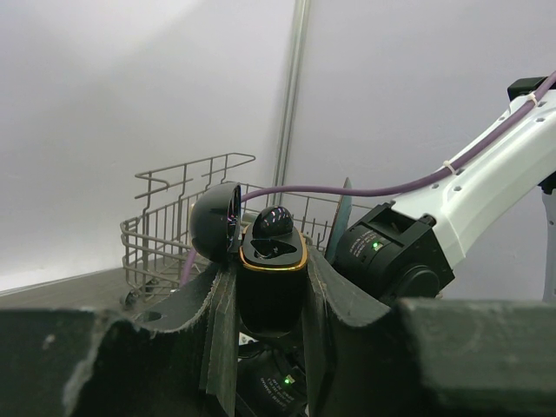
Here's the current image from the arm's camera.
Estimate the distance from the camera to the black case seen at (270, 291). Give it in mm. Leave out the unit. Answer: 106
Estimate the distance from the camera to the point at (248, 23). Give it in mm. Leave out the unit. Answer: 855
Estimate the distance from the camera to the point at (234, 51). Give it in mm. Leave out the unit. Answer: 845
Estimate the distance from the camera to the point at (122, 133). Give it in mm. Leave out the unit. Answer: 695
